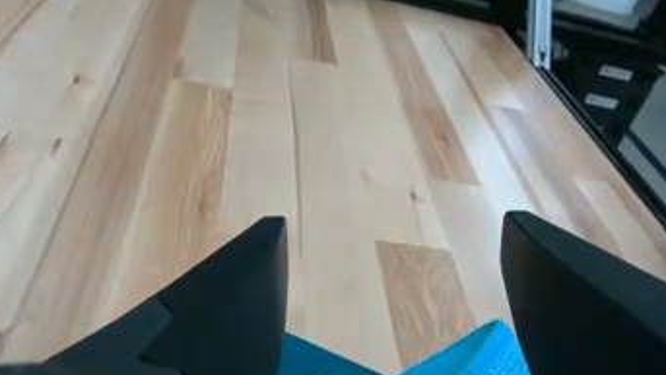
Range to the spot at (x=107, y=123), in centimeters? about 38.0 centimeters
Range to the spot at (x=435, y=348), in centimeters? about 30.5 centimeters
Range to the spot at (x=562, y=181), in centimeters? about 47.5 centimeters
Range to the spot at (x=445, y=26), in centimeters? about 70.3 centimeters
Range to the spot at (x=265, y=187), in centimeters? about 37.1 centimeters
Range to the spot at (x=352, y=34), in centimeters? about 61.0 centimeters
